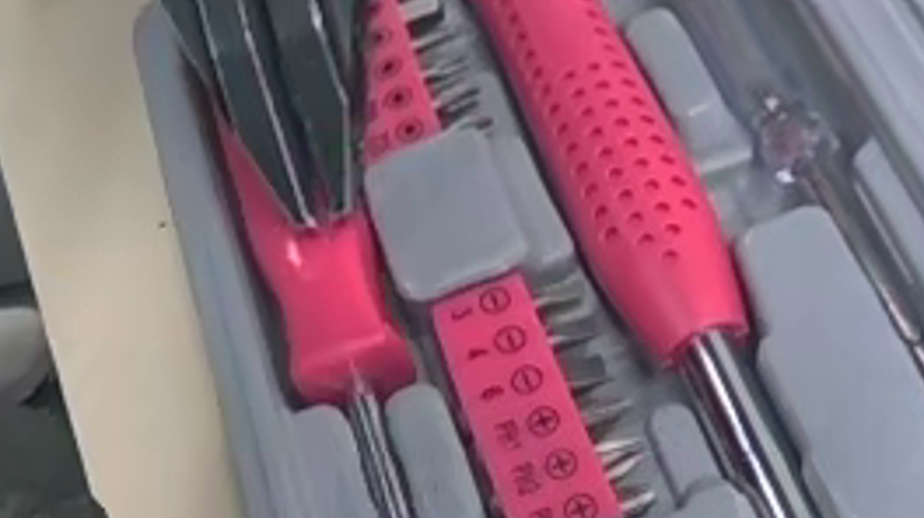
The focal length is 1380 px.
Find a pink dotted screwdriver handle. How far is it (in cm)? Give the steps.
Position in the image: (617, 166)
Opposite edges: (541, 152), (656, 101)
Span in the image = sqrt((656 - 541)^2 + (152 - 101)^2) = 126 px
True span: about 2.1 cm
Distance = focal length * true span / span in the image = 1380 * 2.1 / 126 = 23.0 cm
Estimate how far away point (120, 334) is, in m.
0.251
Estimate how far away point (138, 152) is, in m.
0.272
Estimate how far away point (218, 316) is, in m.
0.232
